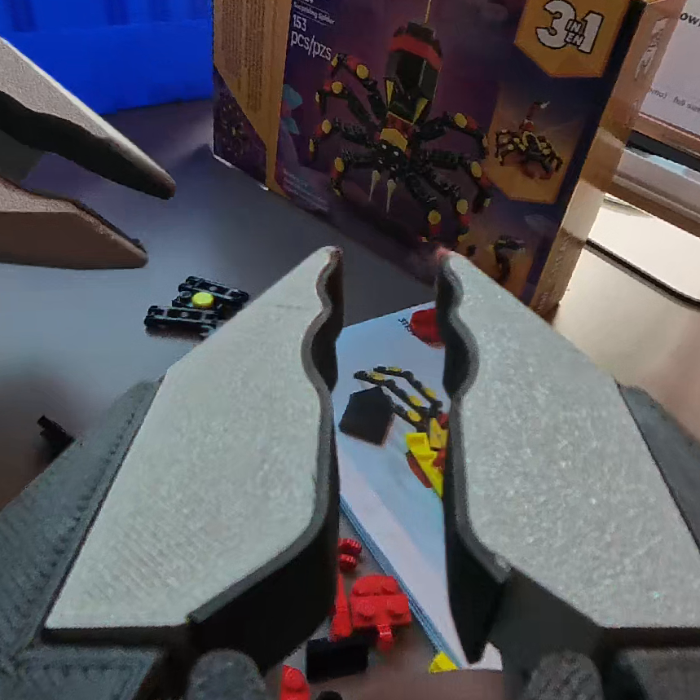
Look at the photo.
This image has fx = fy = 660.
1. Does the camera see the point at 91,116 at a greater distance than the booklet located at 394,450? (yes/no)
no
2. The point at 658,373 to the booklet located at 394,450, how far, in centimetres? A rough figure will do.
The distance is about 13 cm.
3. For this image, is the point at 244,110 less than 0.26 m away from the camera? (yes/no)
no
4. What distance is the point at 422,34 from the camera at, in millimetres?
Roughly 243 mm.
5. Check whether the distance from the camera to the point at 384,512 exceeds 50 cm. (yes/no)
no
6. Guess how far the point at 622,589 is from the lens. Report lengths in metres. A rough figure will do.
I'd say 0.07 m.
